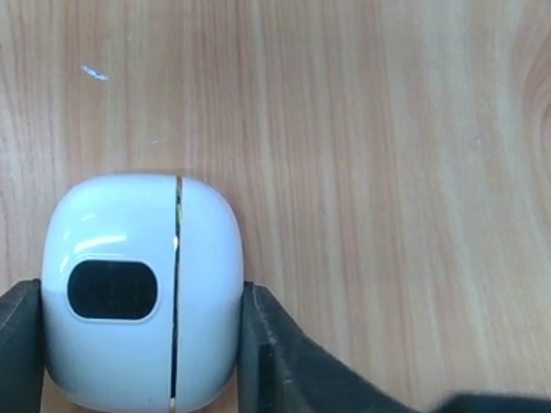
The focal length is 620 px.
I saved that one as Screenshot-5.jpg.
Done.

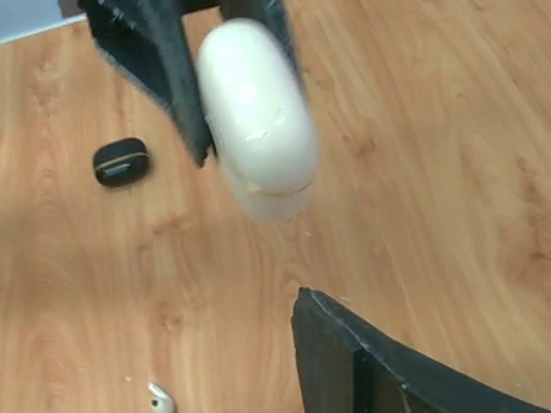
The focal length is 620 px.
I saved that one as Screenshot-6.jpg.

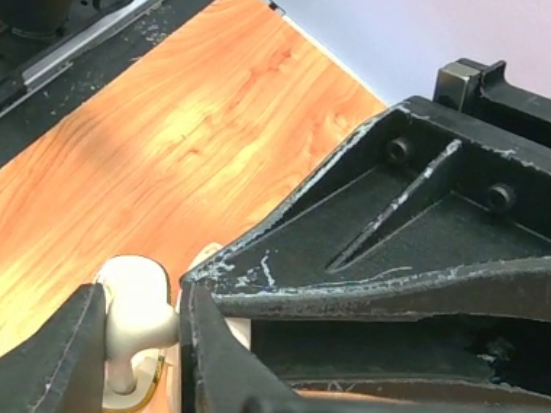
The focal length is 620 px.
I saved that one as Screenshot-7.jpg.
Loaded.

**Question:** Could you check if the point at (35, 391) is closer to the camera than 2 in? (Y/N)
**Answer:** N.

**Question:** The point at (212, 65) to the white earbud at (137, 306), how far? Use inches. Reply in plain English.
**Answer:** The straight-line distance between the point at (212, 65) and the white earbud at (137, 306) is 17.6 in.

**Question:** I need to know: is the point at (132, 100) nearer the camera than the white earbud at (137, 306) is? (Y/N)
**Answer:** N.

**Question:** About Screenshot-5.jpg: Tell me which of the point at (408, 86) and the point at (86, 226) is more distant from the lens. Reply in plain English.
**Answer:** Checking the point at (408, 86) against the point at (86, 226), the farther from the camera turns out to be the point at (408, 86).

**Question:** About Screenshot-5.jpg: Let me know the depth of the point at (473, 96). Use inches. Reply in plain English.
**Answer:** The distance from the camera to the point at (473, 96) is 7.0 in.

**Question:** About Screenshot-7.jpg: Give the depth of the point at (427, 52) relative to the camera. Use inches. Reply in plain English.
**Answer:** The distance from the camera to the point at (427, 52) comes out to 27.4 in.

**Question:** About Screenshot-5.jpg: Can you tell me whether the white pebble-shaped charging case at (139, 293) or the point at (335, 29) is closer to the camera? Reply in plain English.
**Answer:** Between the point at (335, 29) and the white pebble-shaped charging case at (139, 293), the nearer to the camera turns out to be the white pebble-shaped charging case at (139, 293).

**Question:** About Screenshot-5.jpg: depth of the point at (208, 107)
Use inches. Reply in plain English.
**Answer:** The z-distance from the camera to the point at (208, 107) is 6.4 in.

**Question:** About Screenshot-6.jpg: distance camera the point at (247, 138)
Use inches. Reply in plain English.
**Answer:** The camera sees the point at (247, 138) at a depth of 6.1 in.

